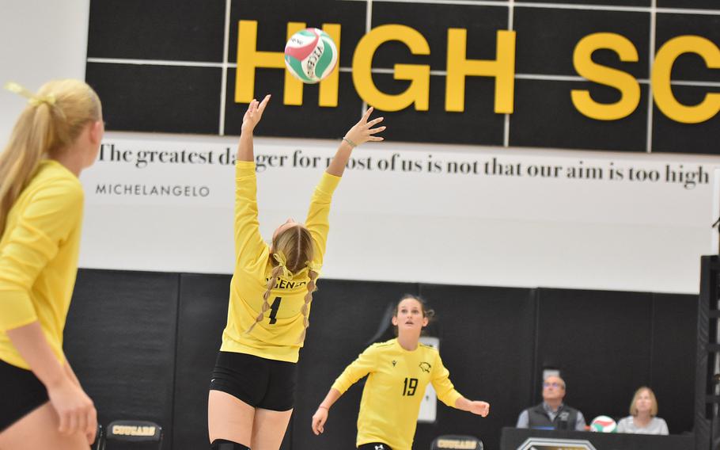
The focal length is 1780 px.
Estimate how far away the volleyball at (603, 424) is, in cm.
1689.1
